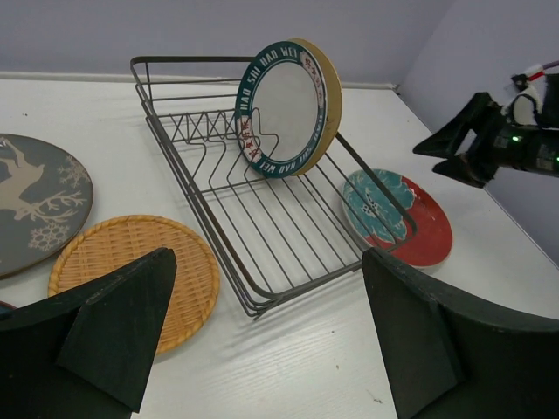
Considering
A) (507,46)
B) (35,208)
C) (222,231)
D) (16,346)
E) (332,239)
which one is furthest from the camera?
(507,46)

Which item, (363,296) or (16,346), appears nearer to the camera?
(16,346)

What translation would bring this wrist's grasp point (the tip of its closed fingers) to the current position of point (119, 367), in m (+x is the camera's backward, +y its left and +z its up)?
(0.050, 0.042, -0.029)

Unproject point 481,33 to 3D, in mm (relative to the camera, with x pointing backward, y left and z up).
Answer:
(-781, -462, 418)

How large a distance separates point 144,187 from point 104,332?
0.423 meters

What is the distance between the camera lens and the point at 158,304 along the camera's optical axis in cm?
12.9

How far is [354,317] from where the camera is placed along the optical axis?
46.0cm

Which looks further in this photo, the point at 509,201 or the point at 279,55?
the point at 509,201

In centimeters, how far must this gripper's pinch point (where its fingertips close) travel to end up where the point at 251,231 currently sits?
34.5

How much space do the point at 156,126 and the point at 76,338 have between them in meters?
0.447

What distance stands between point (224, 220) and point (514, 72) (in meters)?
0.714

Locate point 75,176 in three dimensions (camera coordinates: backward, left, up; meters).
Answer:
(-0.440, 0.268, 0.049)

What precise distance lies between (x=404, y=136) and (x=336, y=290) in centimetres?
48.6

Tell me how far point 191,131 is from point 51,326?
21.56 inches

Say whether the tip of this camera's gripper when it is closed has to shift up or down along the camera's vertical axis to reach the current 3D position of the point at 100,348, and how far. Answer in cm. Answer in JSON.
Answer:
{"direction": "down", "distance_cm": 1.9}

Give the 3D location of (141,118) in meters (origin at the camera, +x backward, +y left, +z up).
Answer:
(-0.569, 0.234, 0.161)

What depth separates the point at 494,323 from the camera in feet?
0.208

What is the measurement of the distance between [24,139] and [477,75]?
0.911 m

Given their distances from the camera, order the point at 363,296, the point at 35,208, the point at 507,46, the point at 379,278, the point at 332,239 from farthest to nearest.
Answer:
the point at 507,46, the point at 332,239, the point at 363,296, the point at 35,208, the point at 379,278

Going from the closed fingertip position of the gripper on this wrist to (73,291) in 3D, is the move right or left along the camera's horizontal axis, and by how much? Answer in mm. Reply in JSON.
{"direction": "left", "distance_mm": 52}

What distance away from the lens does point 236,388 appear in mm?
361

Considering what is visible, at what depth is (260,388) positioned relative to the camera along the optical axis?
368 millimetres

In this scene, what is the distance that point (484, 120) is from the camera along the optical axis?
0.478 m

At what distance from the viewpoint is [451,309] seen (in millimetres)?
76

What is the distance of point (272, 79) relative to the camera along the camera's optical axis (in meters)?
0.524

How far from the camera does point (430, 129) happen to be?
93.5 centimetres

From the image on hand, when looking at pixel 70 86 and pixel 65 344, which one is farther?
pixel 70 86
